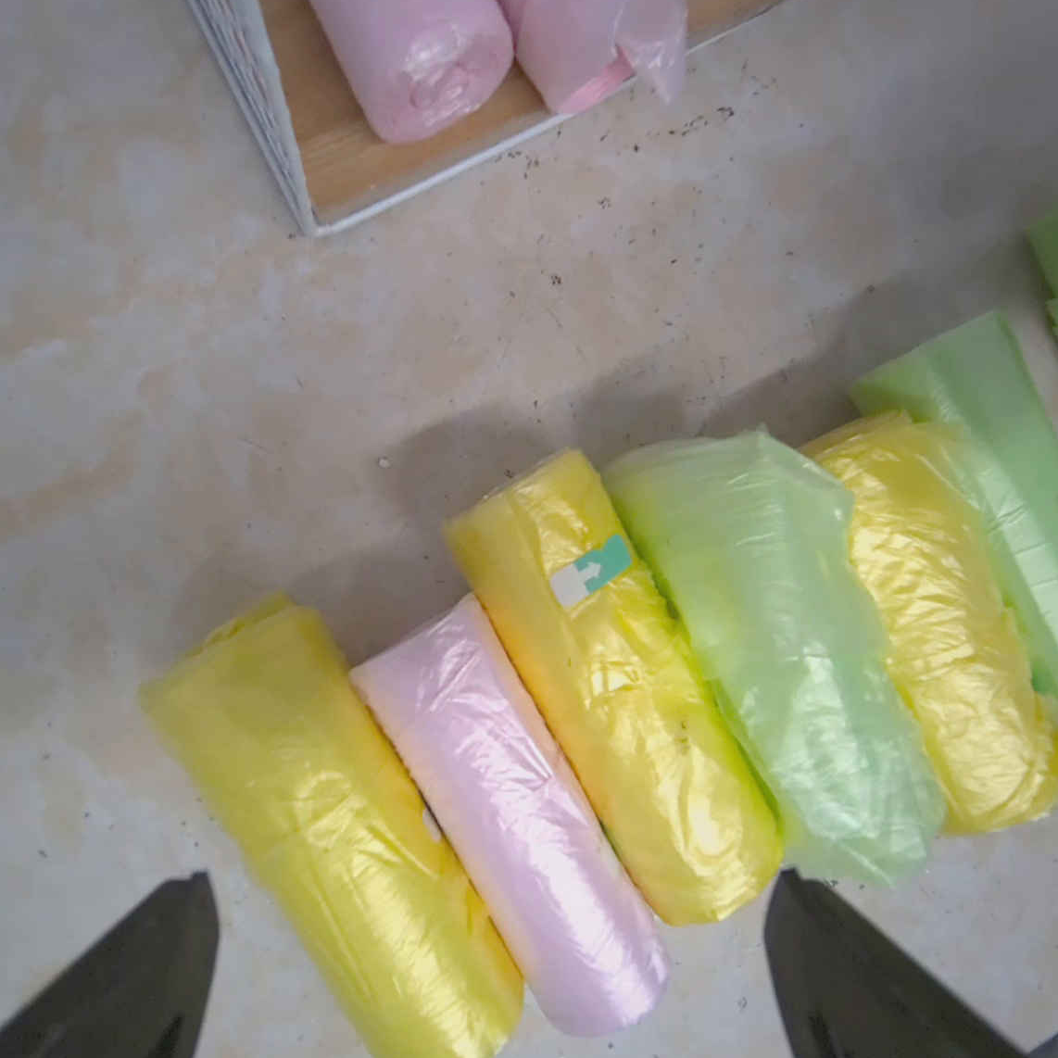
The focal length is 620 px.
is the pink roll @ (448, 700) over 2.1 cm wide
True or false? True
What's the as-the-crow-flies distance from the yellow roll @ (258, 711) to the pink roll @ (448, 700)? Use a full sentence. A string stretched from the yellow roll @ (258, 711) to the pink roll @ (448, 700) would measure 5.2 cm.
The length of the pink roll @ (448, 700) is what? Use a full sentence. The longest side of the pink roll @ (448, 700) is approximately 12.2 cm.
